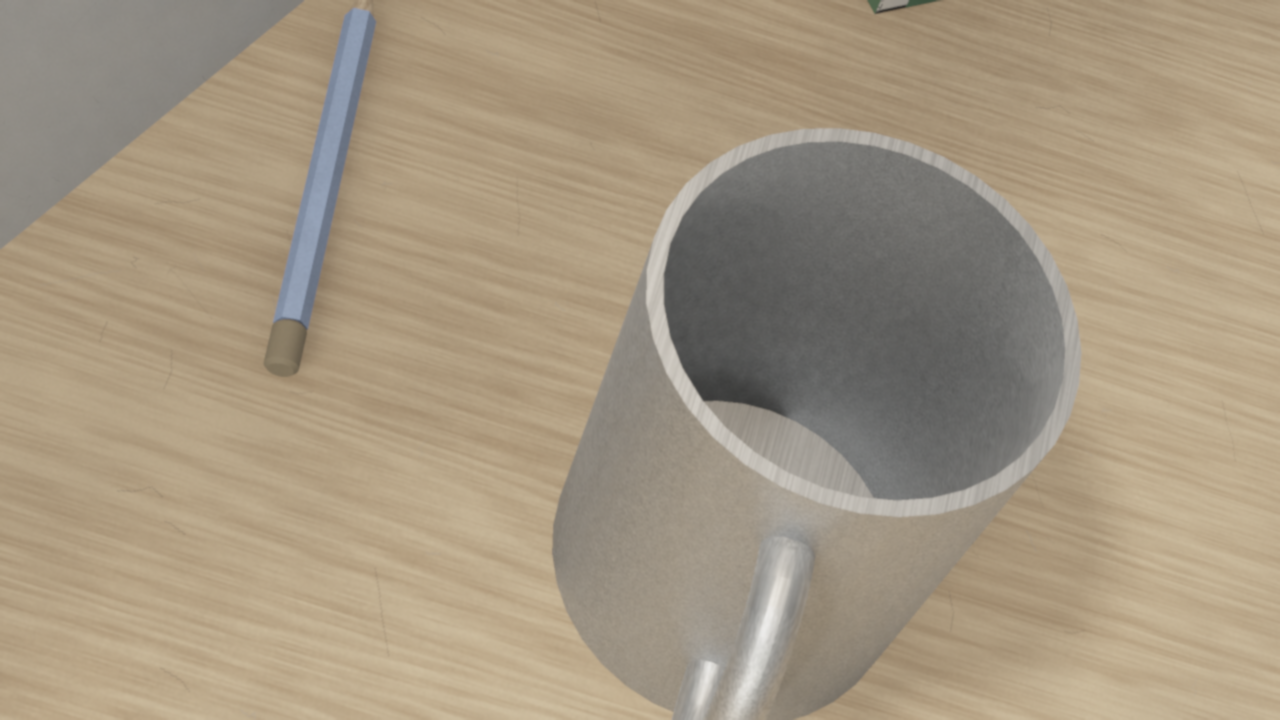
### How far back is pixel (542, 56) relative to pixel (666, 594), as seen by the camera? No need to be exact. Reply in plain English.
Pixel (542, 56) is farther by 12 cm.

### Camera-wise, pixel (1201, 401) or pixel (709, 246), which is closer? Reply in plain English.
Pixel (709, 246), by the look of it.

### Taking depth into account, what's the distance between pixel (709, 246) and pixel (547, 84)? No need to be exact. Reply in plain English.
~12 cm

